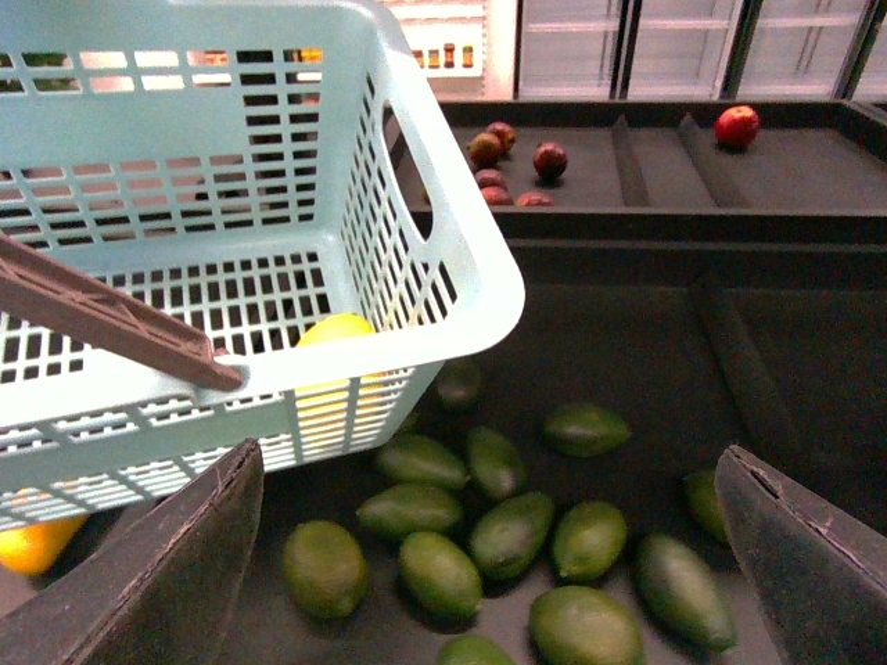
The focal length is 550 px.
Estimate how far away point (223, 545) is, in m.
0.08
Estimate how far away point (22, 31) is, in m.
0.31
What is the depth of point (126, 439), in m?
0.23
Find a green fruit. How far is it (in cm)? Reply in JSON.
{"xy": [440, 571], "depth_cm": 40.1}
